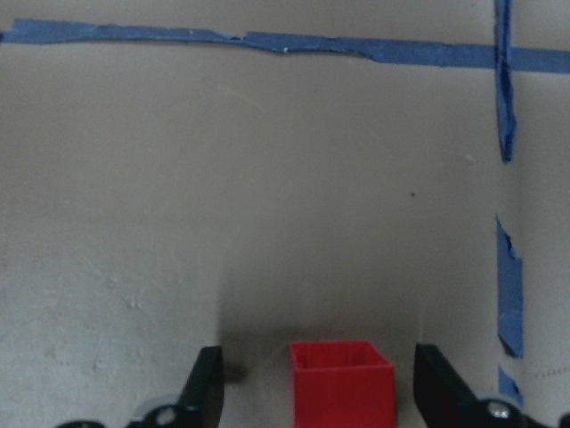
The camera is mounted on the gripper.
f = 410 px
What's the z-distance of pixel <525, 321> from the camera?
16.3 cm

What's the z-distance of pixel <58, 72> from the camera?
16.1 cm

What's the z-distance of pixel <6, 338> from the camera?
15.3 cm

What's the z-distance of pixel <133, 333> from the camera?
15.5 cm

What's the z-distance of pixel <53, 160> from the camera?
15.8 cm

